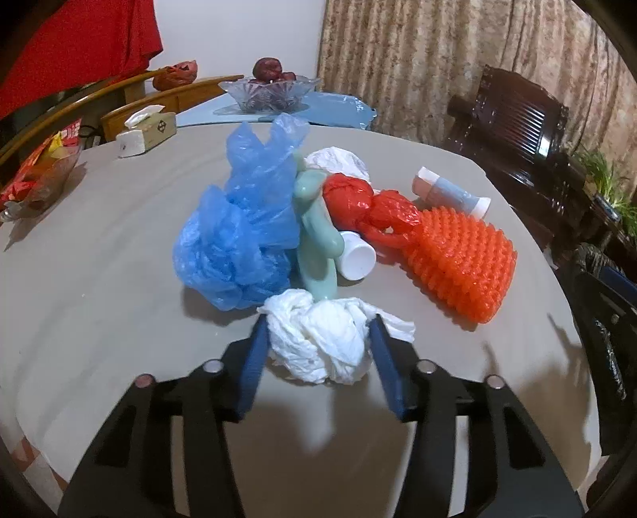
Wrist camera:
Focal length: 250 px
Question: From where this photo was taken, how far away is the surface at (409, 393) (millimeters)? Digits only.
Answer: 67

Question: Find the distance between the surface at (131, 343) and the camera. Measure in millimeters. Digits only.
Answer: 121

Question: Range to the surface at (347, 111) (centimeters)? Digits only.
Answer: 60.3

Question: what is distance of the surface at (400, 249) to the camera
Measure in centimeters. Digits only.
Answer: 18.2

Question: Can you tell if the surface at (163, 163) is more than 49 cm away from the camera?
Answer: no

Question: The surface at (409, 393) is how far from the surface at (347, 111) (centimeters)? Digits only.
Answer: 71.6

